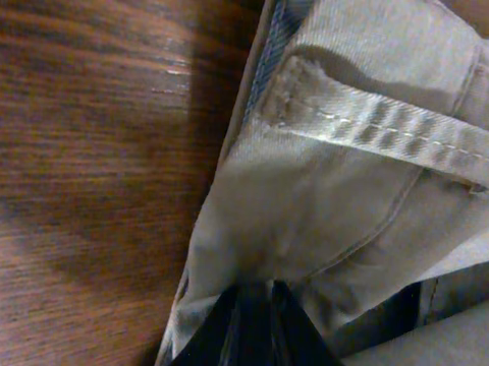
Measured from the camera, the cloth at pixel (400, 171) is 80 mm away.
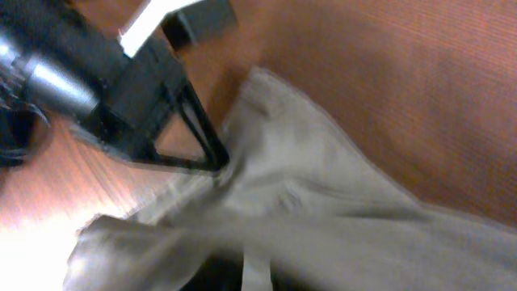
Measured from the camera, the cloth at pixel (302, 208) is 185 mm away.
